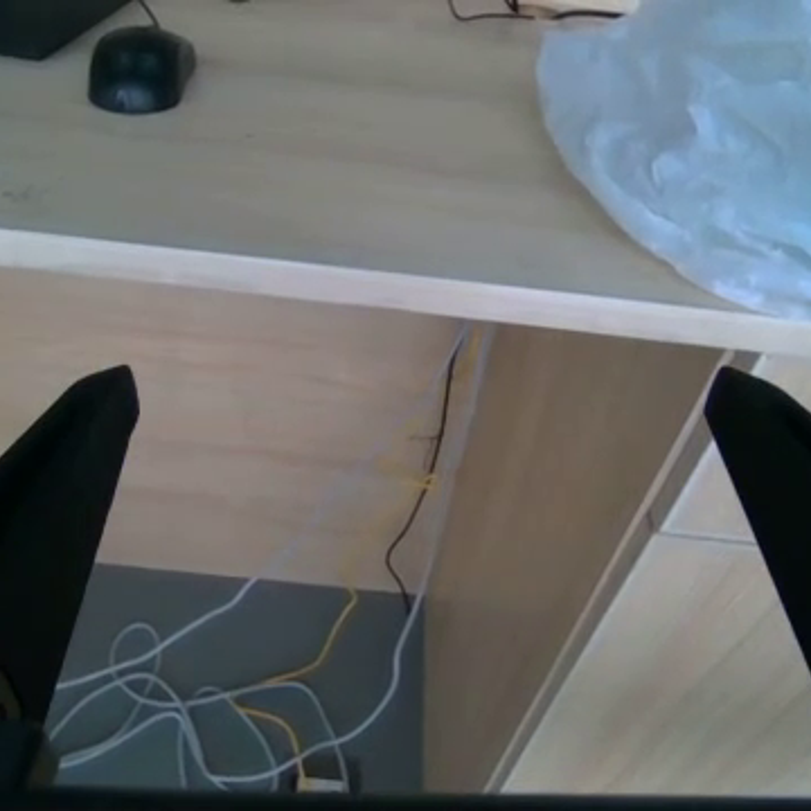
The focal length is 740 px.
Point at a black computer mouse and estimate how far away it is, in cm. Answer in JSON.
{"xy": [140, 68], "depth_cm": 44.6}
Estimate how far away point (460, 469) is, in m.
1.12
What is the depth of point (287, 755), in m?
1.18
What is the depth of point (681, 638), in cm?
56.4
